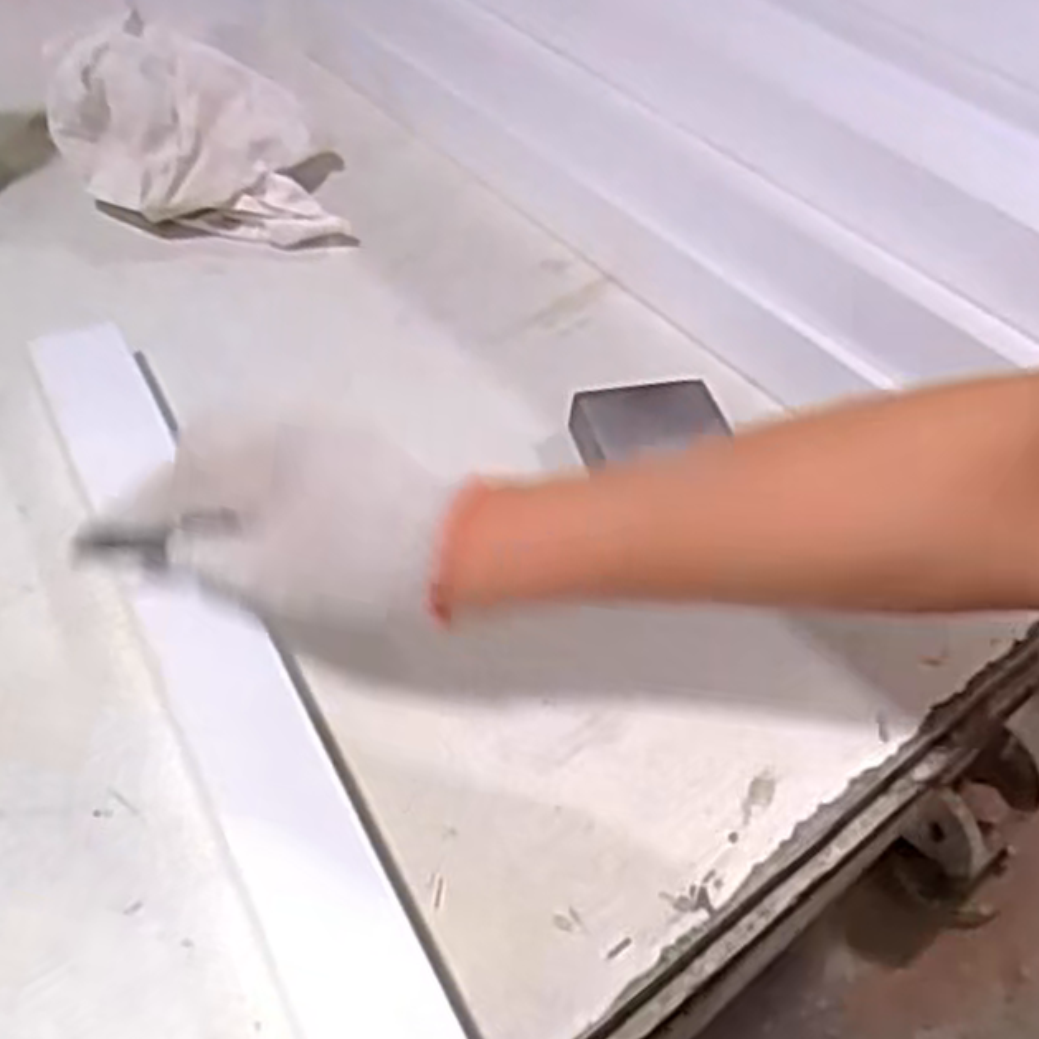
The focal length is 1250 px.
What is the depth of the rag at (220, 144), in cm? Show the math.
Opposite edges: (47, 91), (356, 238)
True span ~ 20.4 cm
Span in the image = sqrt((356 - 47)**2 + (238 - 91)**2) = 342 px
Depth = focal length * true span / span in the image = 1250 * 20.4 / 342 = 74.6 cm
